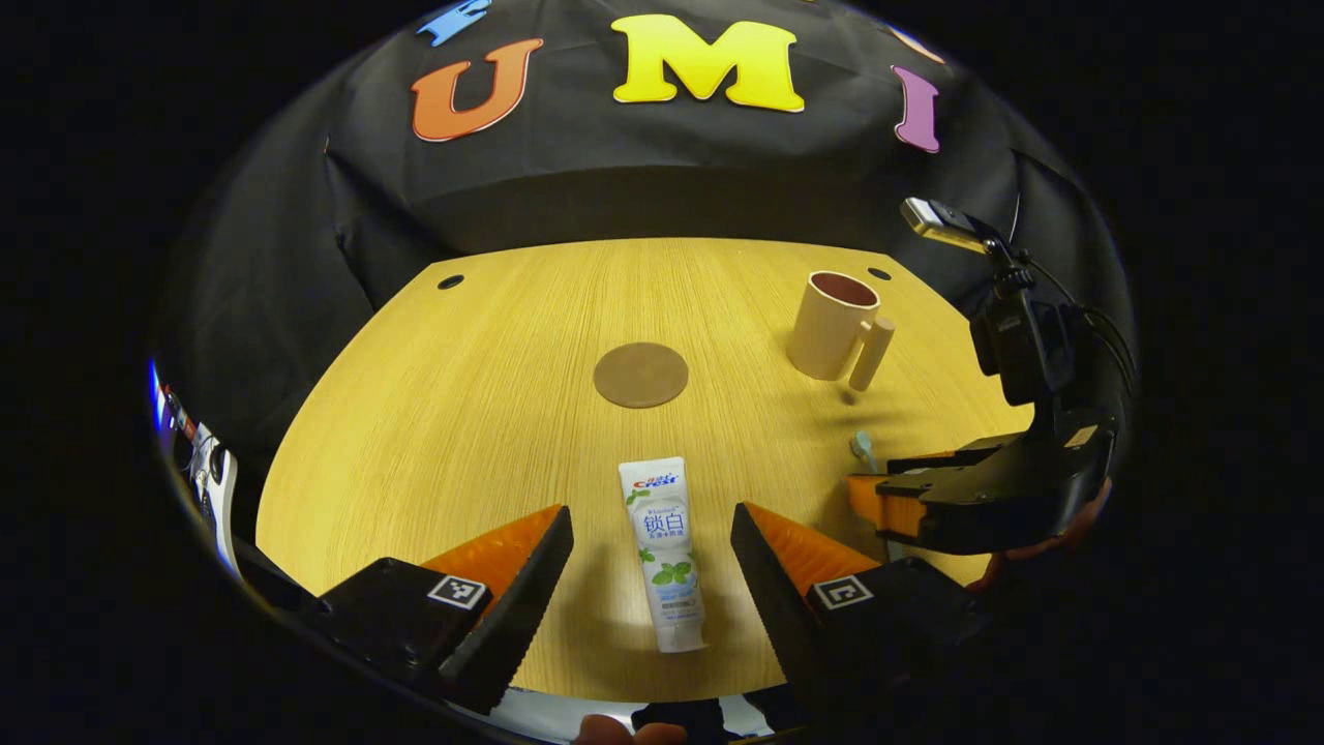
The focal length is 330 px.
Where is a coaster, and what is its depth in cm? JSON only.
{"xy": [639, 374], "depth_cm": 30.0}
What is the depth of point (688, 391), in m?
0.286
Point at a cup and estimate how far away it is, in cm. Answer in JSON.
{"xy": [833, 324], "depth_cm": 24.8}
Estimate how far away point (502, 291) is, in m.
0.433
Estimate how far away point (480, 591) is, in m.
0.063
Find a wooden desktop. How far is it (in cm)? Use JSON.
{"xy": [465, 414], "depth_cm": 26.4}
